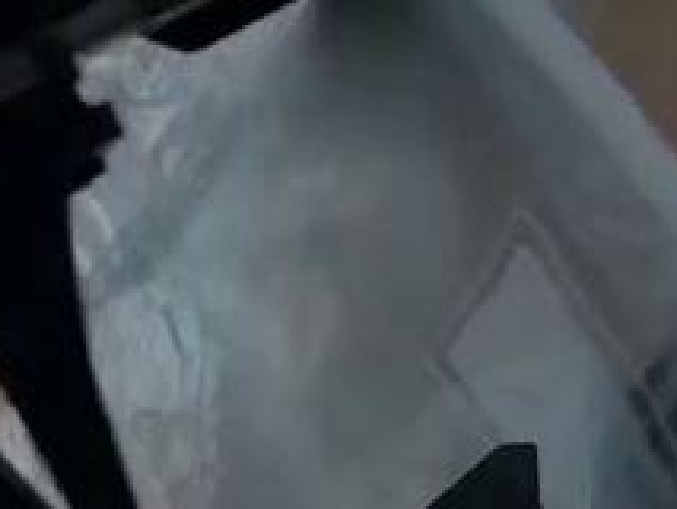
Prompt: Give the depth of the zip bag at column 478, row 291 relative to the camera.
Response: about 157 millimeters

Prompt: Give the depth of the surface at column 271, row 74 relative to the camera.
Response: about 207 millimeters

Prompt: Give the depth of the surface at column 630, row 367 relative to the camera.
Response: about 129 millimeters

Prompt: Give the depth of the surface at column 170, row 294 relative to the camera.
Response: about 244 millimeters

